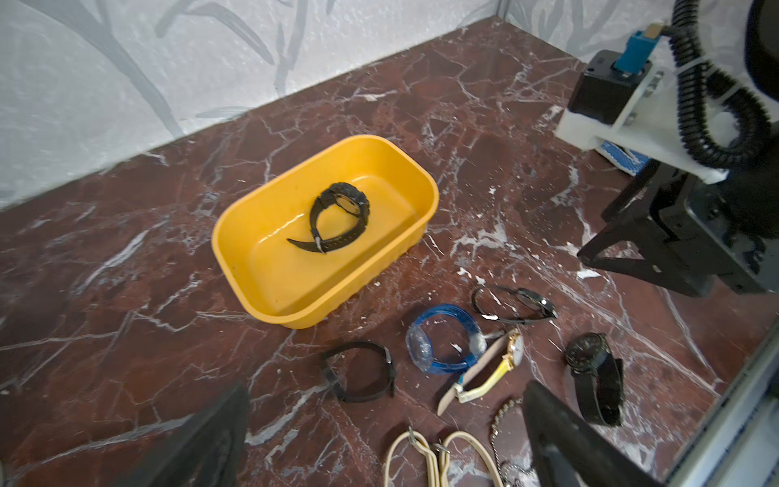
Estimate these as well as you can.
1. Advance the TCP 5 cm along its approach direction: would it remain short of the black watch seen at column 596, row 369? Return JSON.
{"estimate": true}
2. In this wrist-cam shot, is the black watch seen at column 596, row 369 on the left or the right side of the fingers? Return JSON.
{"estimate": "right"}
